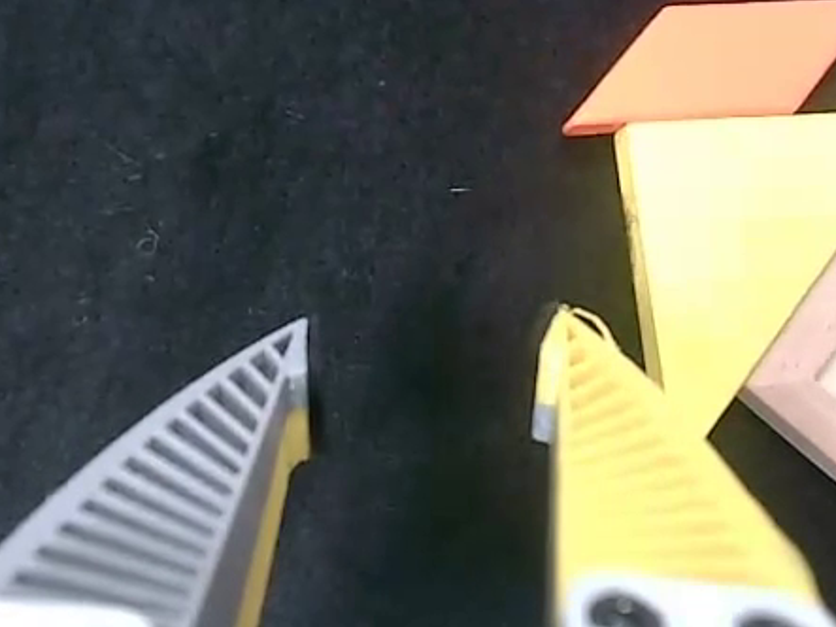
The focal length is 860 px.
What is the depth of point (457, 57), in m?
0.183
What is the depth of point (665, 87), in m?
0.181
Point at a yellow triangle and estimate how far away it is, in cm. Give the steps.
Position in the image: (738, 204)
Opposite edges: (617, 136), (816, 275)
Span in pixels = sqrt((816 - 617)^2 + (275 - 136)^2) = 243 px
True span ≈ 4.9 cm
Distance = focal length * true span / span in pixels = 860 * 4.9 / 243 = 17.3 cm
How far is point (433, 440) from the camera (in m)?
0.167
